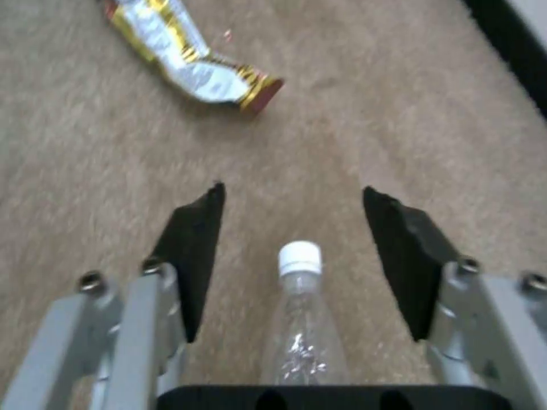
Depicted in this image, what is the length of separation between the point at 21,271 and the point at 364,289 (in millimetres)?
262

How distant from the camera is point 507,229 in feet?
1.179

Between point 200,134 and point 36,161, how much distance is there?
0.403ft

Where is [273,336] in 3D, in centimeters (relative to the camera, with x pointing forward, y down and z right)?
(20.6, 7.3, 0.0)

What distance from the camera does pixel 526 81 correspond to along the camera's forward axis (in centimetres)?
46.7

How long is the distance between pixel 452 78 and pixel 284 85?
0.314m

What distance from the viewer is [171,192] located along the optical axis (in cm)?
23.2

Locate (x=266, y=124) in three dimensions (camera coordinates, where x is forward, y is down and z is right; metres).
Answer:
(0.286, -0.063, -0.007)

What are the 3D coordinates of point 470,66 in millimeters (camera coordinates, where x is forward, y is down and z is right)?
(482, -182, 344)

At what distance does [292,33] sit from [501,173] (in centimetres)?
33.4

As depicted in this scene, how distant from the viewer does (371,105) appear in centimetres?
35.1

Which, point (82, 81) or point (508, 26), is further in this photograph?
point (508, 26)

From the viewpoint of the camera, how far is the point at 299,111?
30.5 centimetres

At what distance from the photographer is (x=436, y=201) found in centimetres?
32.8

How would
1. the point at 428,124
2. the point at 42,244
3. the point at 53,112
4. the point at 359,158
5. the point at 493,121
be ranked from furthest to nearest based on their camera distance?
the point at 493,121
the point at 428,124
the point at 359,158
the point at 53,112
the point at 42,244

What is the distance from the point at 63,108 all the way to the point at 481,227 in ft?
1.479

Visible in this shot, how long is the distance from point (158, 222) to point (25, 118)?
0.377 ft

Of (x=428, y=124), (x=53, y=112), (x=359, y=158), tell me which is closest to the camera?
(x=53, y=112)

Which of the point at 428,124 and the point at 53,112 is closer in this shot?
the point at 53,112

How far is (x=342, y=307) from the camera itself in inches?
9.74

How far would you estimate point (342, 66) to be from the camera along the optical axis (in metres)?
0.359

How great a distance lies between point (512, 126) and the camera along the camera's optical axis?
45.4 centimetres
